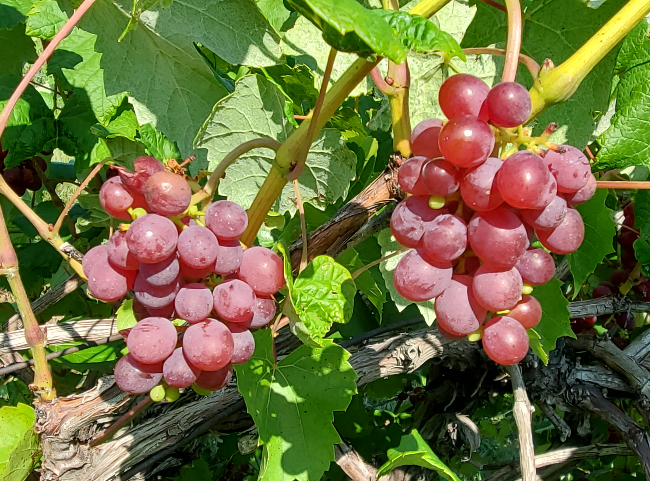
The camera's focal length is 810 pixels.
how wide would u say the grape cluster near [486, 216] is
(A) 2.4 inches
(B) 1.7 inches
A
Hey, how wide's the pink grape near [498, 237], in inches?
0.8 inches
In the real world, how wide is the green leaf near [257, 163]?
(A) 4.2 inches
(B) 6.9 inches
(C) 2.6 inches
C
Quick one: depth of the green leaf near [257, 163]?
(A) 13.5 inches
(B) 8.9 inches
A
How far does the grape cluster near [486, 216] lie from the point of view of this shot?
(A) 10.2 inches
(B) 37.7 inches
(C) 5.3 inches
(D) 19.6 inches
A
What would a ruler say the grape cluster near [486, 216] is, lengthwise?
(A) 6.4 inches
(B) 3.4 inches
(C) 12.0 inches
B
